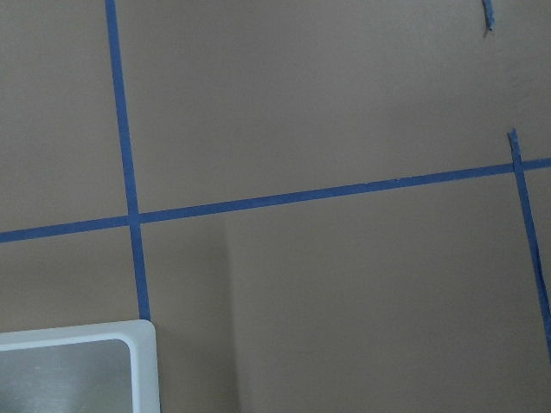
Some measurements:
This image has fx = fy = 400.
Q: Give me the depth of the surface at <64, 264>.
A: 38.0 cm
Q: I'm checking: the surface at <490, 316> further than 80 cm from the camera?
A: no
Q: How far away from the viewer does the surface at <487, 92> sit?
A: 42.9 cm
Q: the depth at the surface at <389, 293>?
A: 40.2 cm
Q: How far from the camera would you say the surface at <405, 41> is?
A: 42.7 cm
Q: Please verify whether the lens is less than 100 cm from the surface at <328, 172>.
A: yes
